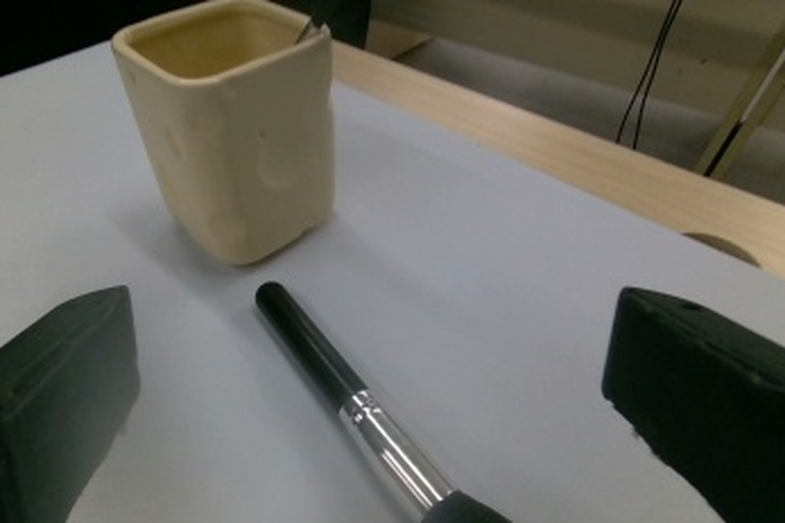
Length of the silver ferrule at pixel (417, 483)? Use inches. 1.9 inches
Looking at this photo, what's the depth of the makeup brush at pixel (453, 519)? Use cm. 15.5 centimetres
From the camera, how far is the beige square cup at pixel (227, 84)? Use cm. 19.2 centimetres
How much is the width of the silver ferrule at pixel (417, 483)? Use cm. 1.7 centimetres
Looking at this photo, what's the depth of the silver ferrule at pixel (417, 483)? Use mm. 169 millimetres
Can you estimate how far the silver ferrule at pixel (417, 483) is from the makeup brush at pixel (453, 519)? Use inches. 0.7 inches
